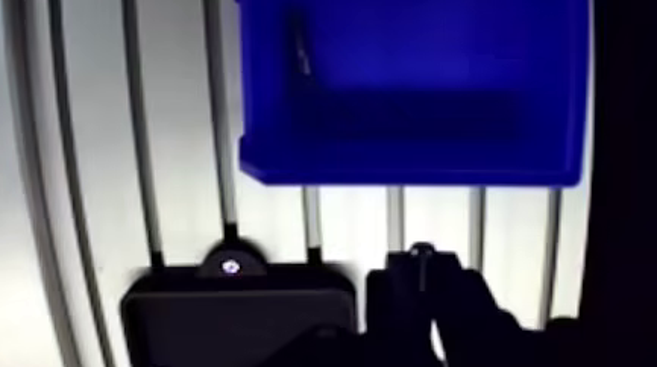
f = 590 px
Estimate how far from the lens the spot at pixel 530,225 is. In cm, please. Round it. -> Somewhere near 34 cm.
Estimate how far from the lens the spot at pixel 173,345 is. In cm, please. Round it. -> Somewhere near 36 cm.
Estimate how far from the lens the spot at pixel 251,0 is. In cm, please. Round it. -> Somewhere near 28 cm.
